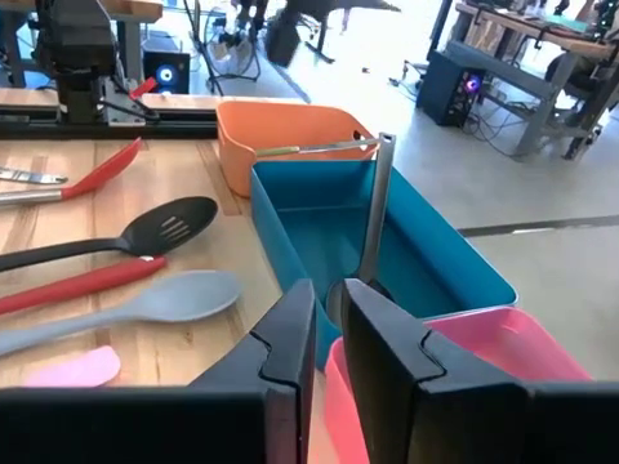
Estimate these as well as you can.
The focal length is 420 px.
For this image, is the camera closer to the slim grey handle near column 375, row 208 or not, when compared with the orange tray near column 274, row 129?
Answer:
yep
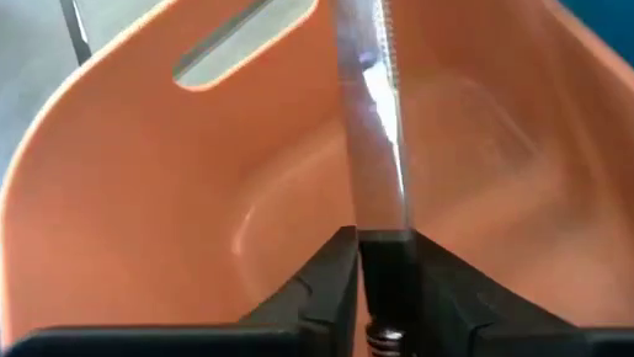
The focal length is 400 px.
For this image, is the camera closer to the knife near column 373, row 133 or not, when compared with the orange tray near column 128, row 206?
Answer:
yep
